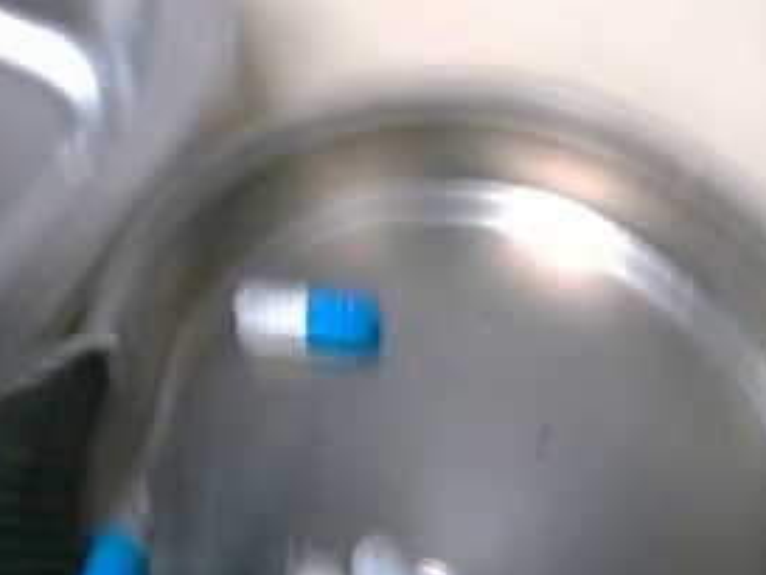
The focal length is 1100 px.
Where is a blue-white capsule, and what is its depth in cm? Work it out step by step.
Pixel: (287, 318)
Edges: (236, 317), (379, 323)
Size in the image = √((379 - 236)² + (323 - 317)²) = 143 px
Real size ≈ 2.2 cm
Distance = focal length × real size / size in the image = 1100 × 2.2 / 143 = 16.9 cm
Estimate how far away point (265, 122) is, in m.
0.169
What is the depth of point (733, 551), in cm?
14.9
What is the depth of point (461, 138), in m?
0.171
